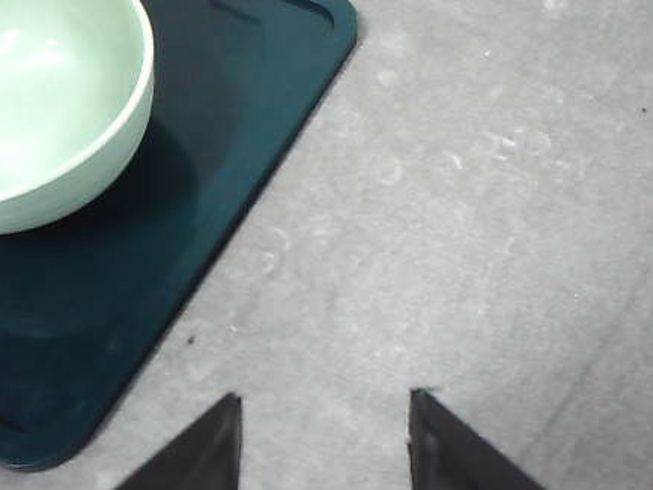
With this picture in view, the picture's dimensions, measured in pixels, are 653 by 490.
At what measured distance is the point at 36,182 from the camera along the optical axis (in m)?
0.23

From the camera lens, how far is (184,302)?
280 mm

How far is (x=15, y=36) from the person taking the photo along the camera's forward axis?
0.996 ft

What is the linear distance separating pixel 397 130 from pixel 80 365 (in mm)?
175

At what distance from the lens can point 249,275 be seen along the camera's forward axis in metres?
0.29

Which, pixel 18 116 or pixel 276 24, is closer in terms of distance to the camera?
pixel 18 116

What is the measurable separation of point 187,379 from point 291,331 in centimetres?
4.5

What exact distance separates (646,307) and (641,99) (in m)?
0.11

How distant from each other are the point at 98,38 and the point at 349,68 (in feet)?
0.39

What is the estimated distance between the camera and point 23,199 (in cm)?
23.0

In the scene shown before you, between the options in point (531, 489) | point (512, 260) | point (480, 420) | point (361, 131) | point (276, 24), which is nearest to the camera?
point (531, 489)

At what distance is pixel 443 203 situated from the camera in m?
0.30

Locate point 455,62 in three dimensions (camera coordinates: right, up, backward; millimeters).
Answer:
(65, 92, -343)

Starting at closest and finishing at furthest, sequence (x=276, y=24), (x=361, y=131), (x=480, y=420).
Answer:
1. (x=480, y=420)
2. (x=361, y=131)
3. (x=276, y=24)

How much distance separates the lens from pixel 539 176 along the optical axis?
0.31 metres

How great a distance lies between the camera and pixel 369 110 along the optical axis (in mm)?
328

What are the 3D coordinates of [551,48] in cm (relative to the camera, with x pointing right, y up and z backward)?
(11.4, 9.9, -34.7)

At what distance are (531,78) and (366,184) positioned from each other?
104 mm

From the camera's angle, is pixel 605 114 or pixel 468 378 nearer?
pixel 468 378

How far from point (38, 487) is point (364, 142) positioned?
7.77 inches

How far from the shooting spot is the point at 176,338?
0.27 metres

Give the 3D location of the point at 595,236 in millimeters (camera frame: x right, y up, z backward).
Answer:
(116, 4, -295)

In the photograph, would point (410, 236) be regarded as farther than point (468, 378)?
Yes
